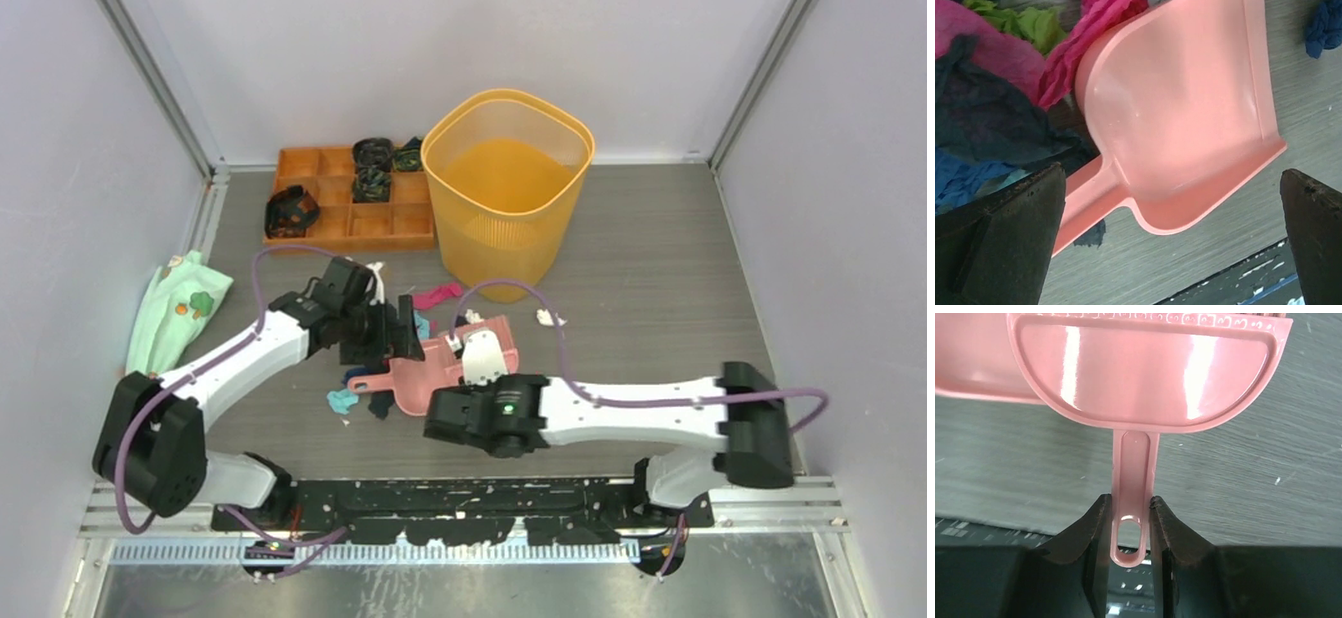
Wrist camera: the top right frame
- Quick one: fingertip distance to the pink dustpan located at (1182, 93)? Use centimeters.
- 8 cm
